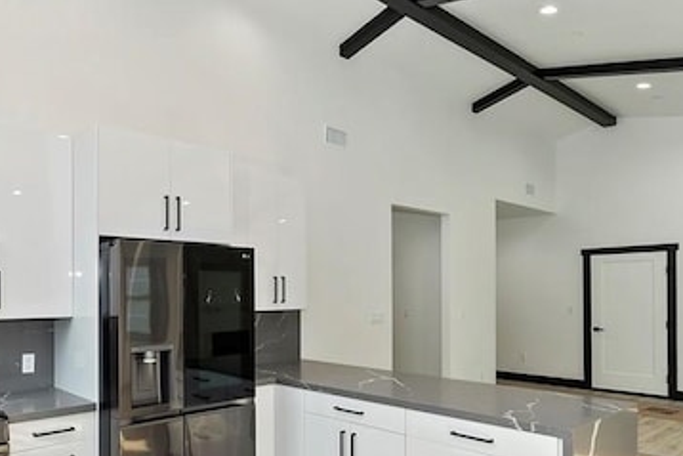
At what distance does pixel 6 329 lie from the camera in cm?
293

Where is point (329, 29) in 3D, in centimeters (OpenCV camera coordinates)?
(-15, -172, 522)

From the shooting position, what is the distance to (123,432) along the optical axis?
2.66 m

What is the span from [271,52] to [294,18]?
35cm

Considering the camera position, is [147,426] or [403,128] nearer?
[147,426]

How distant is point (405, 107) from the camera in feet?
20.7

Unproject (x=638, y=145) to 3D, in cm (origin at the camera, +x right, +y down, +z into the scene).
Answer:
(399, -107, 875)

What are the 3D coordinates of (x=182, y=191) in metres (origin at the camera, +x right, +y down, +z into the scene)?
(-0.96, -0.21, 3.33)

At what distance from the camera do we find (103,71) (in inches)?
143

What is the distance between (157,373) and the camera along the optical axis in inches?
113

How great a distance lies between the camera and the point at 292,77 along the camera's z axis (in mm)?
5051

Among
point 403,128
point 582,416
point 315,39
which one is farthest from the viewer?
point 403,128

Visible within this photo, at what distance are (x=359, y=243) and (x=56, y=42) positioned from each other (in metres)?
3.16

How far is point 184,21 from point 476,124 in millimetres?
4326

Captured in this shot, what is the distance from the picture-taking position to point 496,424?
2.67m

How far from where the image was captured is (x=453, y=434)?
2.83m

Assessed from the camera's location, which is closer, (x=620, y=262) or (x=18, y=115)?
(x=18, y=115)

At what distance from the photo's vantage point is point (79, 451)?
2.65 meters

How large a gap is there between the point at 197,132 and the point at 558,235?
678cm

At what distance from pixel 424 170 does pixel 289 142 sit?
2.07 m

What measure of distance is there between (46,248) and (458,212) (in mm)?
5123

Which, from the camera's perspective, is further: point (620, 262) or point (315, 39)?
point (620, 262)

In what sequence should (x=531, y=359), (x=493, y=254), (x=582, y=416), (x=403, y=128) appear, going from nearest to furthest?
(x=582, y=416) < (x=403, y=128) < (x=493, y=254) < (x=531, y=359)
